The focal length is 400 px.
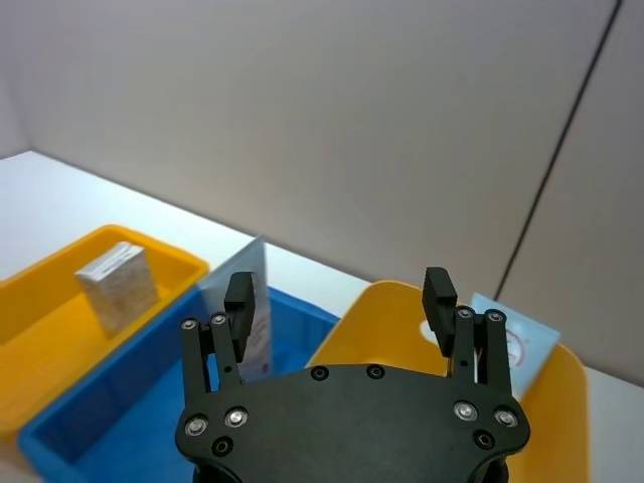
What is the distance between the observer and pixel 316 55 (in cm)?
40.5

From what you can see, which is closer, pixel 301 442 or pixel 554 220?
pixel 301 442

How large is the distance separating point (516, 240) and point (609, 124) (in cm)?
13.9

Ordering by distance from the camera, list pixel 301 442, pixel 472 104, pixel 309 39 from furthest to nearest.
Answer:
pixel 309 39, pixel 472 104, pixel 301 442

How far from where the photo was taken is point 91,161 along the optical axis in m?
0.752

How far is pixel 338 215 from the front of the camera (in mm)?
519

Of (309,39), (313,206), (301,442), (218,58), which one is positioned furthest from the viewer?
(313,206)

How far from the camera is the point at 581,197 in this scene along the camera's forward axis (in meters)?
0.356

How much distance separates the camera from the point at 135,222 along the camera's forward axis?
2.143ft

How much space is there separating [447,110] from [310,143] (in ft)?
0.550

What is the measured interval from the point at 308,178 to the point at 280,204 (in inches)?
2.97

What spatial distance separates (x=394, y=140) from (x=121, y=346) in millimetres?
339

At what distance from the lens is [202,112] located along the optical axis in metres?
0.533

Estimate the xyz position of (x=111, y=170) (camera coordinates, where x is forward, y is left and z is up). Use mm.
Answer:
(734, 397, 129)

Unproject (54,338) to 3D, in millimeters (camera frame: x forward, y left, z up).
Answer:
(454, 312, -115)

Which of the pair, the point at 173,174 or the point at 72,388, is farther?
the point at 173,174

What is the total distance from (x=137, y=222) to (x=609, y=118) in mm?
640

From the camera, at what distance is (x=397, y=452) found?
100mm

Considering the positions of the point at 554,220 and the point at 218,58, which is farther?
the point at 218,58

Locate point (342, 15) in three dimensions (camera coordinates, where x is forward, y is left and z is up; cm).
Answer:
(37.0, -1.8, 21.1)

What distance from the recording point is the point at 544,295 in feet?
1.419

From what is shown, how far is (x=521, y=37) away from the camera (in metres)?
0.310

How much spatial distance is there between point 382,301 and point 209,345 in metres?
0.269
